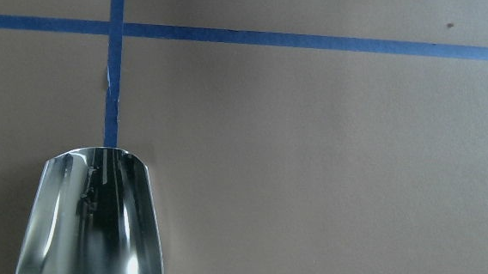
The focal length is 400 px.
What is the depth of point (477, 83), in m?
0.32
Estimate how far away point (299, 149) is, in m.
0.31
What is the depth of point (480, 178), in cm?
32.0
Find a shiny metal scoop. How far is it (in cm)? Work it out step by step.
Position in the image: (88, 265)
Edge pixels: (19, 259), (161, 259)
Size in the image = 161 − 19 = 142 px
Real size ≈ 9.5 cm
Distance = focal length × real size ÷ size in the image = 400 × 9.5 ÷ 142 = 26.8 cm
